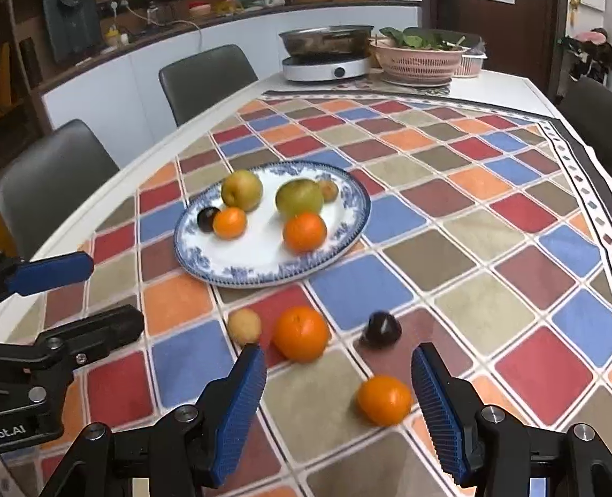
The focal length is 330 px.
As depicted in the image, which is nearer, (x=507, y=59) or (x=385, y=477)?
(x=385, y=477)

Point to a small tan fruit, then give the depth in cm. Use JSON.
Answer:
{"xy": [244, 325], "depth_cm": 23.7}

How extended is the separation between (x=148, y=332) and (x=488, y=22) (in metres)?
2.473

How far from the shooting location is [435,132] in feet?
1.635

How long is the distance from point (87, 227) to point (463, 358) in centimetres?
52.0

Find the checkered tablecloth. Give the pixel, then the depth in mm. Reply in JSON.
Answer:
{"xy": [484, 300], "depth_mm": 245}

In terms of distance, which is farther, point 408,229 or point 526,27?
point 526,27

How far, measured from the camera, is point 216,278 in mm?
290

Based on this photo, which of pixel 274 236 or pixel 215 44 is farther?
pixel 215 44

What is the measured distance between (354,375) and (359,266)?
0.353ft

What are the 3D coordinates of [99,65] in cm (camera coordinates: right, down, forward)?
(-73.0, -63.3, 84.9)

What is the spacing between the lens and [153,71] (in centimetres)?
107.2

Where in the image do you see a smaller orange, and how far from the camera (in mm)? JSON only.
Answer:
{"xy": [383, 399], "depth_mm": 177}

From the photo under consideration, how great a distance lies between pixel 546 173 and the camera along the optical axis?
1.250ft

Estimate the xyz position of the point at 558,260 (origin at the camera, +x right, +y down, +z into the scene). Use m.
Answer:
(0.252, 0.010, 0.261)

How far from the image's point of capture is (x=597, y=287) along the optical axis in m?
0.227

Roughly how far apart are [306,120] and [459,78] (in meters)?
0.553

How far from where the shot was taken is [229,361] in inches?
9.44

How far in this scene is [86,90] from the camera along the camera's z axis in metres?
0.835

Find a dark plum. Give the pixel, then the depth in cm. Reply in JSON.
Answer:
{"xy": [381, 329], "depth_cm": 21.9}

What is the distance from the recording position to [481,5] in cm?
152.8
